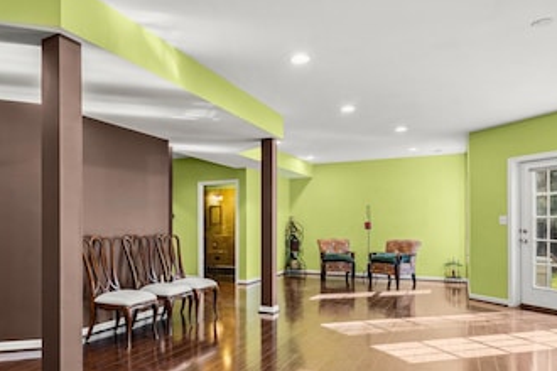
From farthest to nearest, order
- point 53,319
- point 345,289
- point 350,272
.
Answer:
point 350,272
point 345,289
point 53,319

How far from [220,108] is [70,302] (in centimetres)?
268

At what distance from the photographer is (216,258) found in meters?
11.2

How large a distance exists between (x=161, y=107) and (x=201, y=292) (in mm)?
2285

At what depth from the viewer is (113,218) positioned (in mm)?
5191

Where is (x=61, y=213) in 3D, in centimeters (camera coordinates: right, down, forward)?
(-136, 17, 268)

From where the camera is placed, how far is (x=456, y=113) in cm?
689

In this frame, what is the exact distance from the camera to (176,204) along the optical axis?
379 inches

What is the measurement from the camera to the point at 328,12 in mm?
3570

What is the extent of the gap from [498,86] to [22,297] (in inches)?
217

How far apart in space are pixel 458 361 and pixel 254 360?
5.88 feet

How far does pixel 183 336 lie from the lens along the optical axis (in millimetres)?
4778

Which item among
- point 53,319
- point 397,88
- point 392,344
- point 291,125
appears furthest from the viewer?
point 291,125

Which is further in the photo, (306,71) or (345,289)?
(345,289)

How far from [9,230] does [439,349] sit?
14.1ft

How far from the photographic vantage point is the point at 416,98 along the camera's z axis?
19.9ft

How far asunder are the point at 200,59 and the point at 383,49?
162 centimetres

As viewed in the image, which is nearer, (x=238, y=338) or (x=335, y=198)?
(x=238, y=338)

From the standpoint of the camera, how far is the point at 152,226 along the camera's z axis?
593cm

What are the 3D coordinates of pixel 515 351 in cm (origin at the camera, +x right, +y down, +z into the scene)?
(221, 161, 468)

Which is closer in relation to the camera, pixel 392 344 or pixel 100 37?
pixel 100 37

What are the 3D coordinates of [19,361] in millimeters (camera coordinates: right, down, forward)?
(-2314, 1573, 3626)

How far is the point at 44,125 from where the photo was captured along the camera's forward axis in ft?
9.04
